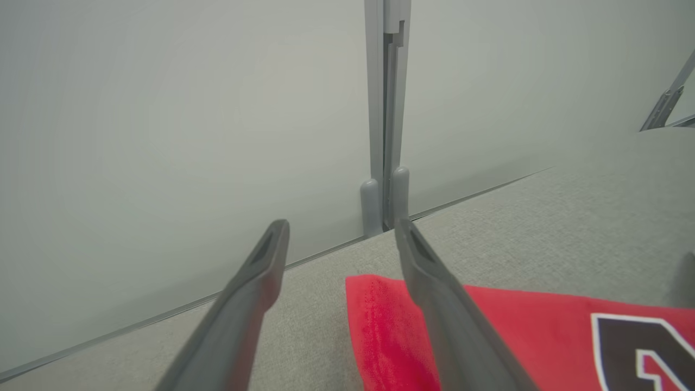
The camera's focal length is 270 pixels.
how far away is the spot at pixel (441,290) from the camera in this shot
(Unit: cm)
=> 7.2
Guess how far the spot at pixel (218,100) is from the lens. (Unit: cm)
=> 29.0
Which sits further from the lens, the spot at pixel (627,171) or the spot at pixel (336,290)?
=> spot at pixel (627,171)
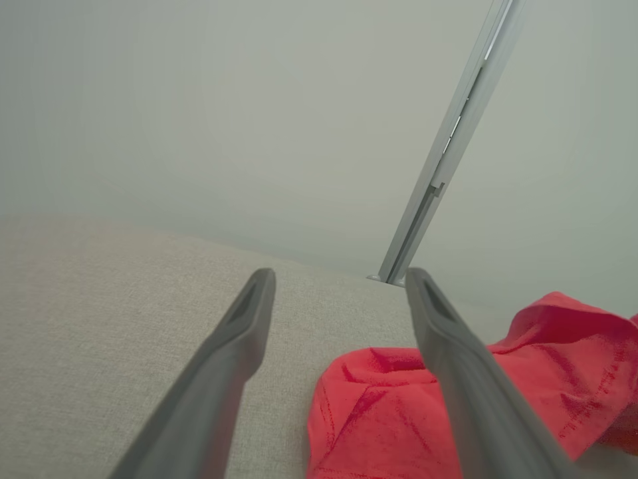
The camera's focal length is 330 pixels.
how far away is the spot at pixel (504,123) from the camera in this shot
(Unit: cm)
=> 67.3
Guess how far the spot at pixel (491,411) is from the lens. (Unit: cm)
=> 5.7
Which sits further from the lens, the spot at pixel (38,90) or the spot at pixel (323,454)?
=> spot at pixel (38,90)
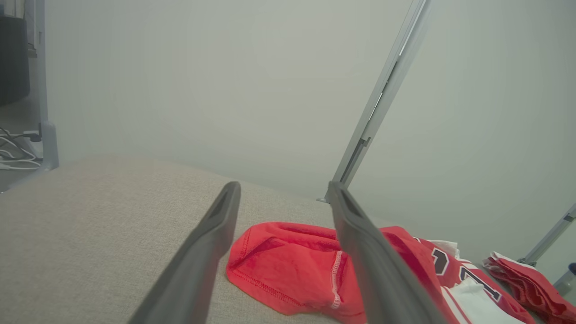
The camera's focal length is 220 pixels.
how far away is the spot at pixel (421,80) from the camera in this shot
(Unit: cm)
=> 67.7
Guess how far the spot at pixel (136,209) is from the lens. (Unit: cm)
=> 29.6
Which sits further from the lens, the spot at pixel (375,199) or the spot at pixel (134,99)?
=> spot at pixel (375,199)
